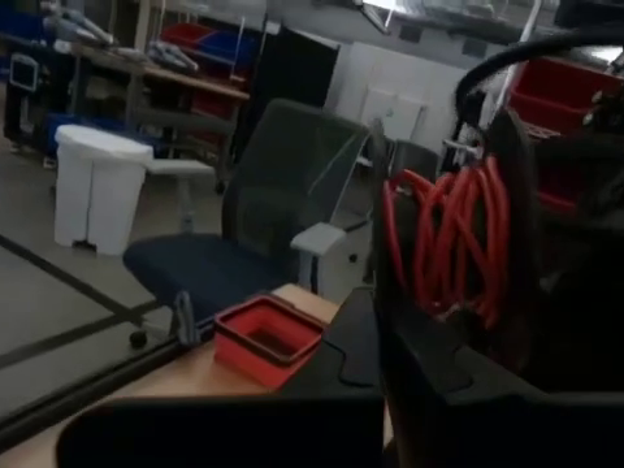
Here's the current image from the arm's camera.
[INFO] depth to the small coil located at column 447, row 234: 11 centimetres
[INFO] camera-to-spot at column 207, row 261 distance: 139 centimetres
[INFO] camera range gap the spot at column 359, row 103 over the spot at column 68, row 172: 227 centimetres
